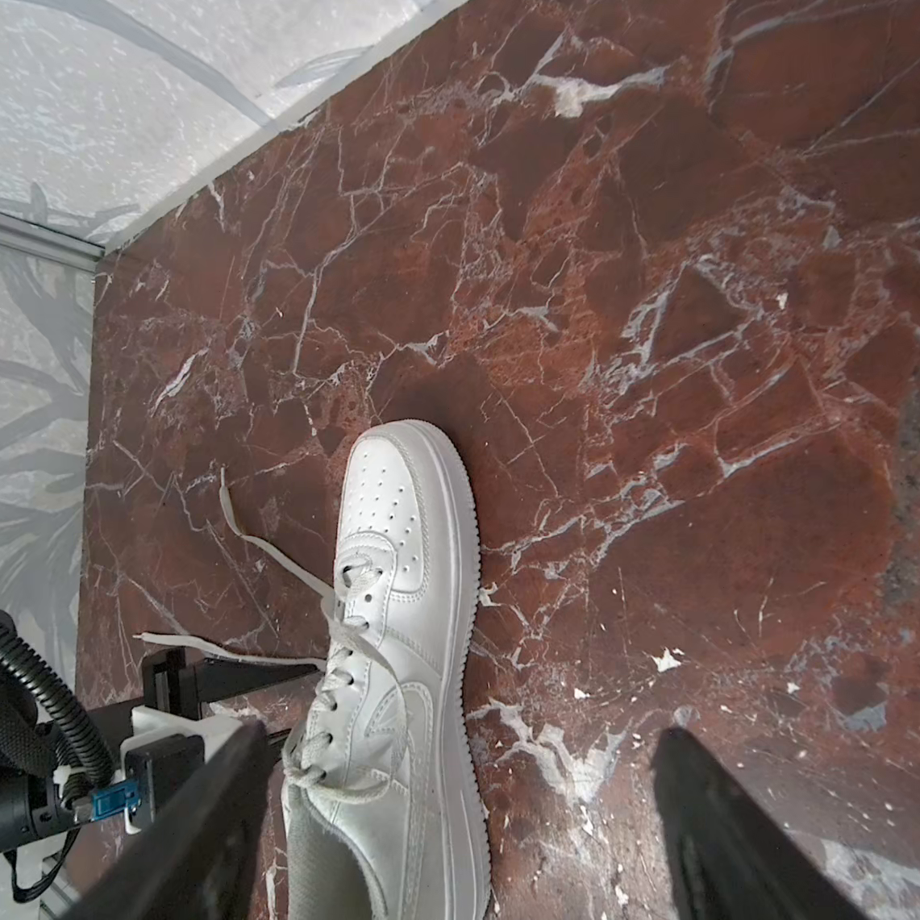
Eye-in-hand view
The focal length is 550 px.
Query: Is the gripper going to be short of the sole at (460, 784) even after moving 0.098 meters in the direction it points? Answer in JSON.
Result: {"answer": true}
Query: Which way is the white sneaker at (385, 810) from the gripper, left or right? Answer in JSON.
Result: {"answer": "left"}
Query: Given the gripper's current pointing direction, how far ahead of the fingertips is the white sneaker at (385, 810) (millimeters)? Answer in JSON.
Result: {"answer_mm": 95}
